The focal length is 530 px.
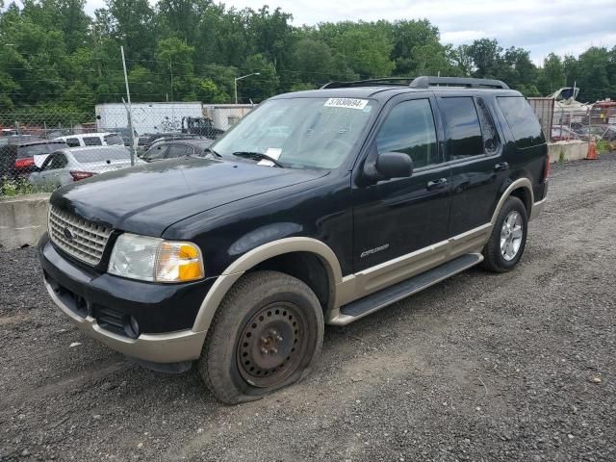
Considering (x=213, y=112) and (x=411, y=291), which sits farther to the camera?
(x=213, y=112)

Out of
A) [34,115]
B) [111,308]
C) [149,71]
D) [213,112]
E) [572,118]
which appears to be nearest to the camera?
[111,308]

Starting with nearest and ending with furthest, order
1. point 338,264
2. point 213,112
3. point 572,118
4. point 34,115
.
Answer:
point 338,264, point 34,115, point 572,118, point 213,112

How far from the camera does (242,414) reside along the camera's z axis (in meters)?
3.18

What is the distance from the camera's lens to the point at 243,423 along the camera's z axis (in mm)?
3100

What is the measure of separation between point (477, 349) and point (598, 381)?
0.81 meters

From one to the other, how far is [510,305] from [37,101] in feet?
167

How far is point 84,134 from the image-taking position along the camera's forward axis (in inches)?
778

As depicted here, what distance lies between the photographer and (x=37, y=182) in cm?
1012

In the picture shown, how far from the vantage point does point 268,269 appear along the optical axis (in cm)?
338

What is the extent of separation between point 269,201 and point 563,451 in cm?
214

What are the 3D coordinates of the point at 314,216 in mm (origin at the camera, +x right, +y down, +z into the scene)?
(40, -96, 3383)

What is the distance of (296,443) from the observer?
9.59ft

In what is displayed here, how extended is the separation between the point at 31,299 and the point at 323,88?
3.44 m

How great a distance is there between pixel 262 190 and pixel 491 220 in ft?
9.25

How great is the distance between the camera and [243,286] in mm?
3119

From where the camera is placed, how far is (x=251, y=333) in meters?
3.19

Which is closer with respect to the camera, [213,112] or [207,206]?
[207,206]

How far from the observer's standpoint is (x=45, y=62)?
173ft

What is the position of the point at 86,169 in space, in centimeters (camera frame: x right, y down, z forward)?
(-474, -130, 1122)

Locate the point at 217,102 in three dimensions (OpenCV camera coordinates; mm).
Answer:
(-10855, -15335, 62719)

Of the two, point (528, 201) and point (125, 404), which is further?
point (528, 201)

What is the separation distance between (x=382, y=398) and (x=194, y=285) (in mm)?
1417
